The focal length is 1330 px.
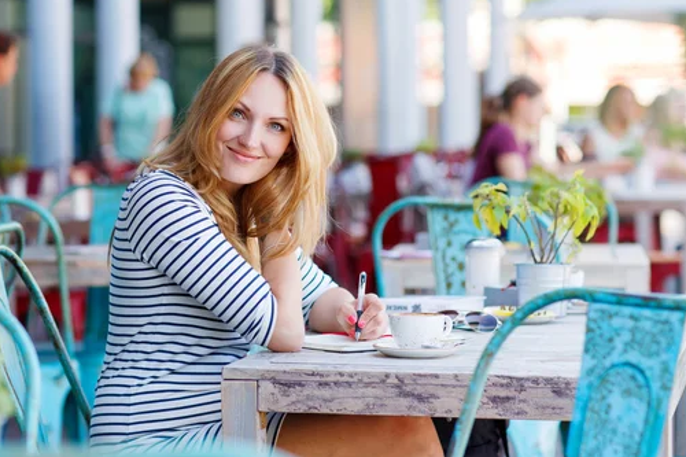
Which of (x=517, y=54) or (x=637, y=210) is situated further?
(x=517, y=54)

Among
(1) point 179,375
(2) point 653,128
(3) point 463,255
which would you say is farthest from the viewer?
(2) point 653,128

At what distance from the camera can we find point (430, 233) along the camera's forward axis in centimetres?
405

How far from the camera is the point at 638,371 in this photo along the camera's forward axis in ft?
5.85

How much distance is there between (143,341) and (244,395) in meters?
0.31

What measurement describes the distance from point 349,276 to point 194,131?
5.60 m

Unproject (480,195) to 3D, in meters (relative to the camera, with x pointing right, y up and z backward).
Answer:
(0.32, 0.08, -3.06)

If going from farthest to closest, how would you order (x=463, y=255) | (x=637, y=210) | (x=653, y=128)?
1. (x=653, y=128)
2. (x=637, y=210)
3. (x=463, y=255)

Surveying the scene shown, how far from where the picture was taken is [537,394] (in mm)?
2107

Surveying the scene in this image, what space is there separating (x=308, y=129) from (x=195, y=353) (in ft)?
1.66

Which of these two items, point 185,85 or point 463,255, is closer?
point 463,255

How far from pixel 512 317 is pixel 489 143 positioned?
4484 mm

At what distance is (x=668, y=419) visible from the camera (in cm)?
214

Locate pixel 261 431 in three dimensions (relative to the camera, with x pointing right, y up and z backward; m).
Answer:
(-0.13, -0.34, -2.20)

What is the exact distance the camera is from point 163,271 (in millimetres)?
2377

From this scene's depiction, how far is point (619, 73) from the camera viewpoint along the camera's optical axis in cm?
3591

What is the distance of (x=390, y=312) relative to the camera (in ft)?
9.16

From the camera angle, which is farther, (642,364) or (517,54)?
(517,54)

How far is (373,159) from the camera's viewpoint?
8.83m

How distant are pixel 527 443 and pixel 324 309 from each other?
4.12 feet

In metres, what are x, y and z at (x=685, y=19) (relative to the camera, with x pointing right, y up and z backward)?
(3.44, 2.09, -13.38)

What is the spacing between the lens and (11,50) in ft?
19.4

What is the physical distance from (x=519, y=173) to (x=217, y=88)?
3847 millimetres
